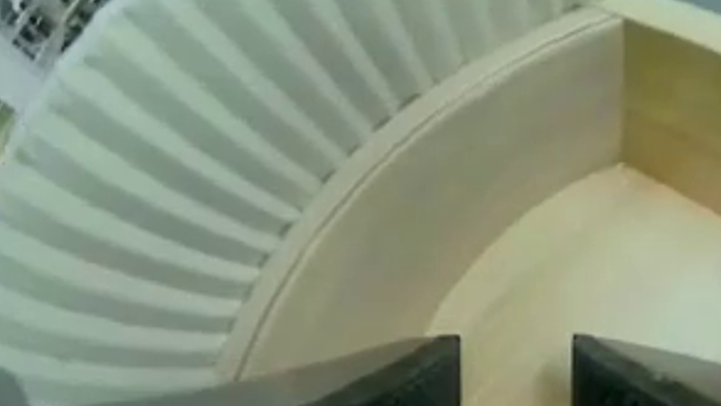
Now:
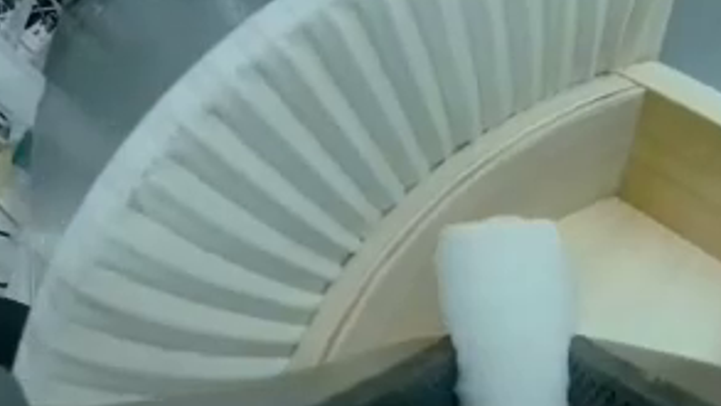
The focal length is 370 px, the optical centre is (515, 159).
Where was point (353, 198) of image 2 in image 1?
[279, 160]
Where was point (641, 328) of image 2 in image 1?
[653, 311]
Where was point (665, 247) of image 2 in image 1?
[680, 217]
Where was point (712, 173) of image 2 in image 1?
[718, 118]
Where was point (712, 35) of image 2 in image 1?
out of view
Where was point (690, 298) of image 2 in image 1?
[710, 276]
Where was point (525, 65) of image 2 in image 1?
out of view
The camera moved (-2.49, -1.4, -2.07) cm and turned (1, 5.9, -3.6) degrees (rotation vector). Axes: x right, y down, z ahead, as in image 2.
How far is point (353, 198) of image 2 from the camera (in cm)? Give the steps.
Same point in image 1: (279, 160)
Lens distortion: too large to triangulate
Estimated depth ≈ 10.6 cm
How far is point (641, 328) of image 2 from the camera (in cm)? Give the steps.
Same point in image 1: (653, 311)
Lens distortion: too large to triangulate
Estimated depth ≈ 18.5 cm
